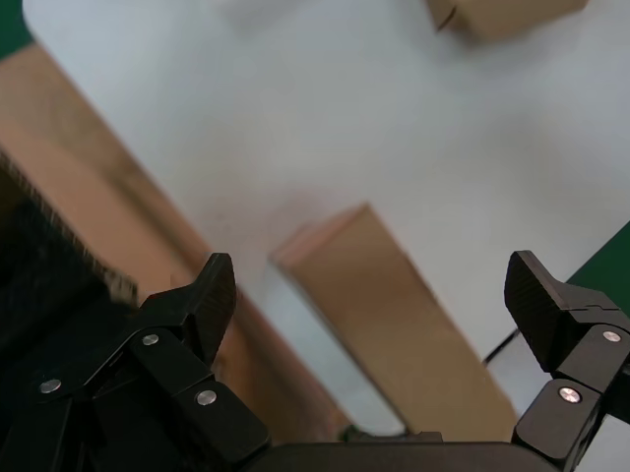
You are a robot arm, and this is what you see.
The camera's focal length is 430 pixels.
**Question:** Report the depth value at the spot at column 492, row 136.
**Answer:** Approximately 0.471 m

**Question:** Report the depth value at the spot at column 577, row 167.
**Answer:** Approximately 0.482 m

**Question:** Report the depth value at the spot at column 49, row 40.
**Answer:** Approximately 0.419 m

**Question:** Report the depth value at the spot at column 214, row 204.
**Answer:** Approximately 0.435 m

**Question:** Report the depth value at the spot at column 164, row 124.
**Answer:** Approximately 0.430 m

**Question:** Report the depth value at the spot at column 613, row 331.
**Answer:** Approximately 0.104 m

